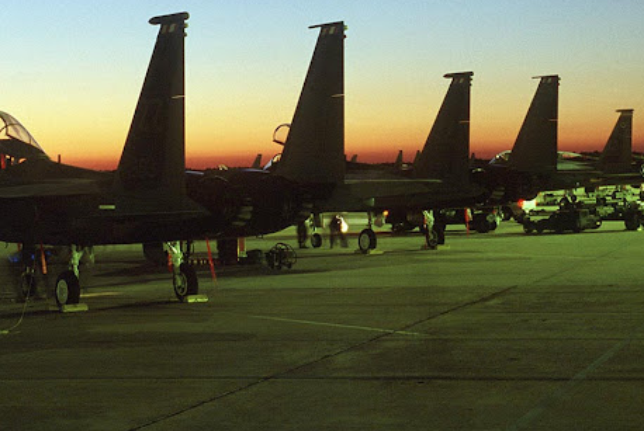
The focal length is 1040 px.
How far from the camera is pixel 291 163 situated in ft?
72.2

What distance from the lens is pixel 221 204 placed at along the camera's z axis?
1937 centimetres

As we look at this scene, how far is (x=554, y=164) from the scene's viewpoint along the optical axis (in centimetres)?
3928

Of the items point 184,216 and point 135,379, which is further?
point 184,216

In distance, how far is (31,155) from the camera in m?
20.7

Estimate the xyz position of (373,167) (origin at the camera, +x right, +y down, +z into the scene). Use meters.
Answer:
(1.90, -1.77, 38.46)

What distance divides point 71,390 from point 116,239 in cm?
782

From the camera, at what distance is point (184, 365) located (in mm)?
13382

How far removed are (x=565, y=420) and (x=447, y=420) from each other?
1.11 meters

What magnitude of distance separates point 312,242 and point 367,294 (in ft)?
53.7

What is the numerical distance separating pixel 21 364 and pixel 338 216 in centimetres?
2445

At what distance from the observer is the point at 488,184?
122 ft

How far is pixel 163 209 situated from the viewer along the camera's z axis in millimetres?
18402

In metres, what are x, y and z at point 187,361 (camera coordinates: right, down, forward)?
(-1.77, 1.93, 13.70)

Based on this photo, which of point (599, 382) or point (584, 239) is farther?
point (584, 239)

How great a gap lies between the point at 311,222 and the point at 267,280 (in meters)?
13.2

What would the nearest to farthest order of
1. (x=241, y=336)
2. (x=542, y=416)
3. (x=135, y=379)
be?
1. (x=542, y=416)
2. (x=135, y=379)
3. (x=241, y=336)

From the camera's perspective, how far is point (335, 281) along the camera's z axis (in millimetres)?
24561

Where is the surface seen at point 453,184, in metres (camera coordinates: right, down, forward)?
(4.28, -1.01, 33.73)

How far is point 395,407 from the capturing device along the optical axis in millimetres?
10552

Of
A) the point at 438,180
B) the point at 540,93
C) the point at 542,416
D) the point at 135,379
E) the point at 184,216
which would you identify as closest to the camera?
the point at 542,416

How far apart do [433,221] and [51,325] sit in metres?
20.4

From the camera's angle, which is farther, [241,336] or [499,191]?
[499,191]
